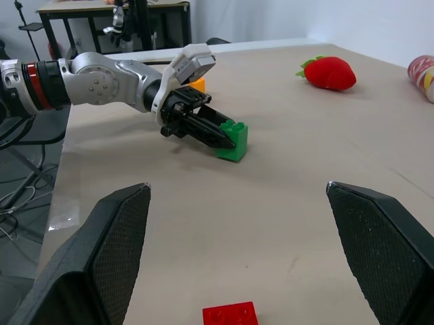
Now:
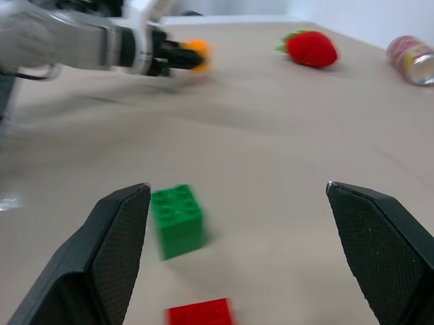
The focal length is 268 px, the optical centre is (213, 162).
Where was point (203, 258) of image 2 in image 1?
[230, 272]
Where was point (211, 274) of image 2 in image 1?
[237, 286]
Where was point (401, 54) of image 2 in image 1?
[421, 74]
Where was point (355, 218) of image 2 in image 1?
on the gripper
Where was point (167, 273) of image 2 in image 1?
[199, 283]
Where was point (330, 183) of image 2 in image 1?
on the gripper
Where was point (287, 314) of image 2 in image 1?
[304, 321]
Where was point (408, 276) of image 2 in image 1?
on the gripper
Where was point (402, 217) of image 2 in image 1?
on the gripper
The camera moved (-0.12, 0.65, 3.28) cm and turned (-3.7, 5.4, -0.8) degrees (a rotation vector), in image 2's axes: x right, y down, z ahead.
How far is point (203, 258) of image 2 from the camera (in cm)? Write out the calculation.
In image 1: (230, 272)
Lens distortion: small
Without the rotation = (230, 272) rotated by (3.7, -5.4, 0.8) degrees = (203, 252)
Disparity in y = 252 - 258 = -6 px, too small to triangulate
Estimated depth: about 19.1 cm
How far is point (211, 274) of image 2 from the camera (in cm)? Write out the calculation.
In image 1: (237, 286)
Lens distortion: small
Without the rotation = (237, 286) rotated by (3.7, -5.4, 0.8) degrees = (210, 265)
Disparity in y = 265 - 274 = -9 px, too small to triangulate
Estimated depth: about 18.1 cm
